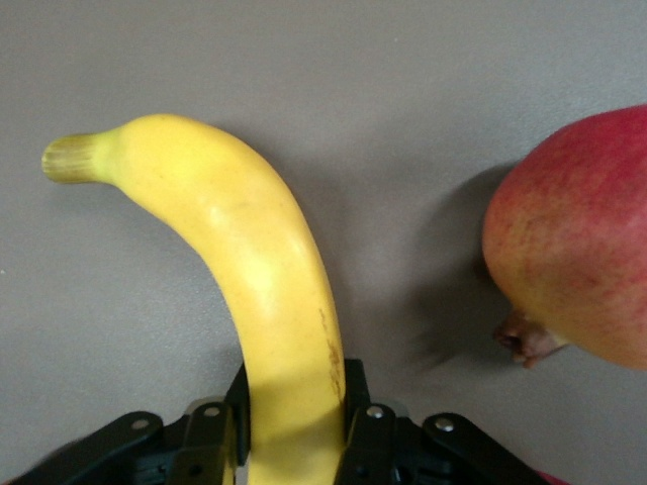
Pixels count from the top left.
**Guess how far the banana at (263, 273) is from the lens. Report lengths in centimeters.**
12.3

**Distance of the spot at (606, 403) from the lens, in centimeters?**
15.4

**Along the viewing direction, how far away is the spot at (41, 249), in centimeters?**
17.3

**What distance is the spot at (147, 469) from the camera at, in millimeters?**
104

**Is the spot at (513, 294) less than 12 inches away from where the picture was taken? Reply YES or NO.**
YES

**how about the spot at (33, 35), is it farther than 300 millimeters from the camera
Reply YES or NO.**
NO

